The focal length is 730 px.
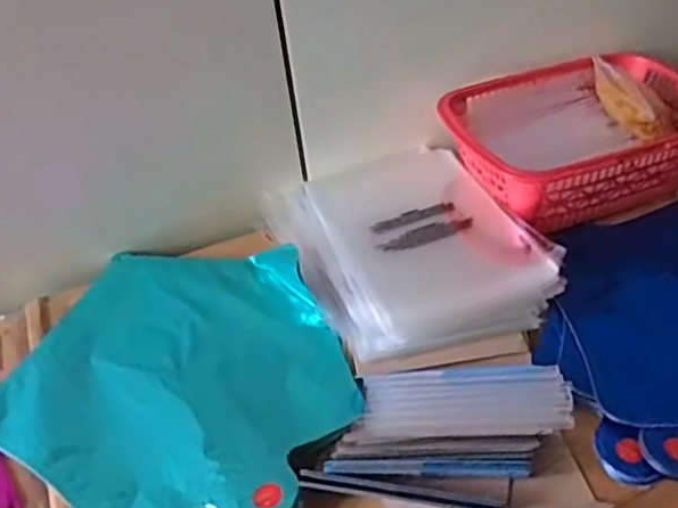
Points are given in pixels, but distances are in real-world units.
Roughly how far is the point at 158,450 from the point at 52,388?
0.098m

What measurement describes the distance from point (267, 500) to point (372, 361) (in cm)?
11.6

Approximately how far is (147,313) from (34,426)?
10.4 centimetres

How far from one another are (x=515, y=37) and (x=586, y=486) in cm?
53.2

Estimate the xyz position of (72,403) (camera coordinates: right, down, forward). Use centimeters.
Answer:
(-16.8, 9.5, 48.8)

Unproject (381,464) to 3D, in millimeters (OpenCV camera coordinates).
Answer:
(24, 118, 411)

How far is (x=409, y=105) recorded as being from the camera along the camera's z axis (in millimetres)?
822

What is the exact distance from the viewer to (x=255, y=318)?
52.7cm

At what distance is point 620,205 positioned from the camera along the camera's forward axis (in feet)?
1.942

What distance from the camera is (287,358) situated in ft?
1.619

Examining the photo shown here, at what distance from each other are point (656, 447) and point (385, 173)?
319 millimetres

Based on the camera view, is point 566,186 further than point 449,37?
No

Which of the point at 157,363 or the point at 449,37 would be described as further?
the point at 449,37

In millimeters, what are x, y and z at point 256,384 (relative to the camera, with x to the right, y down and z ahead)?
(-51, 83, 478)

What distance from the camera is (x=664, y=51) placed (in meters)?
0.749

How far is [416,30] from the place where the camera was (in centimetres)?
79.2

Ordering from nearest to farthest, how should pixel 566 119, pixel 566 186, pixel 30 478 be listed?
pixel 30 478
pixel 566 186
pixel 566 119

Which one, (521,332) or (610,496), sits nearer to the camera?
(610,496)

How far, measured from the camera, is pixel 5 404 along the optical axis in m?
0.499

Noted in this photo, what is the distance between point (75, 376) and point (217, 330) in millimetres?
94

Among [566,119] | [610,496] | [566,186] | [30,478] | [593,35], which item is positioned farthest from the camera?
[593,35]

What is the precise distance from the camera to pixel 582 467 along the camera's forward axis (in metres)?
0.420

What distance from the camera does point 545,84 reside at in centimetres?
64.4
